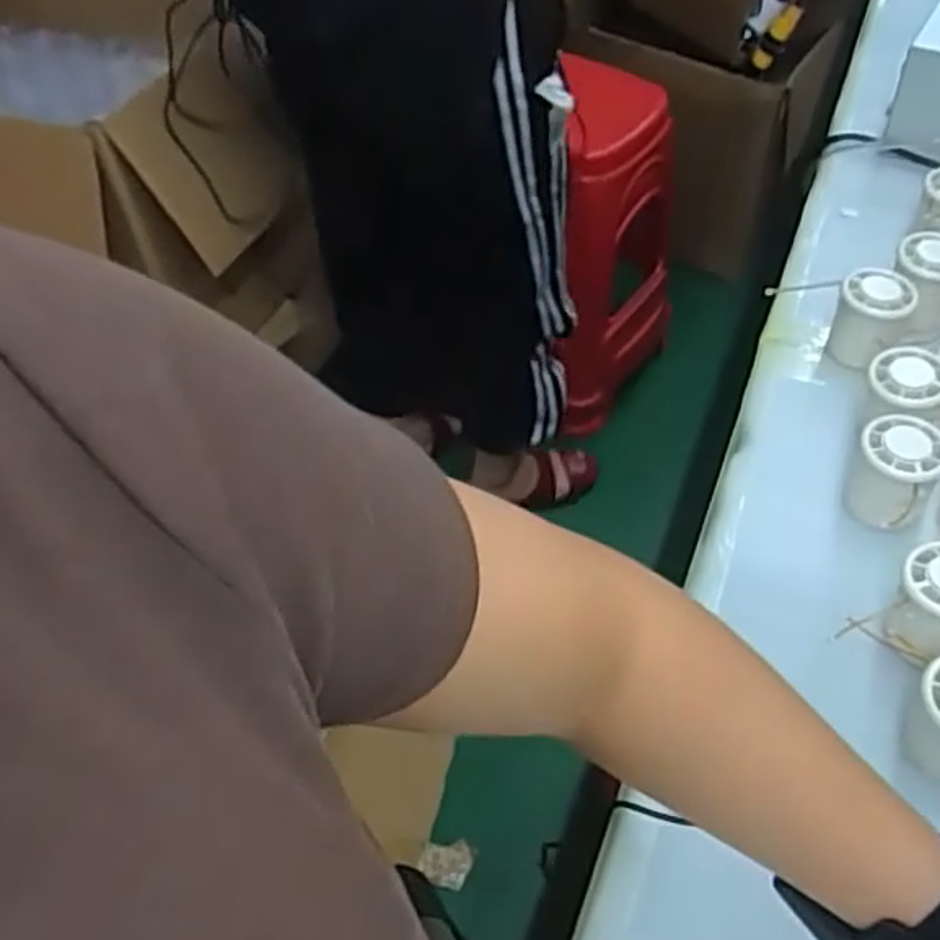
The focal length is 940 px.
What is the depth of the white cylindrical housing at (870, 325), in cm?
71.5
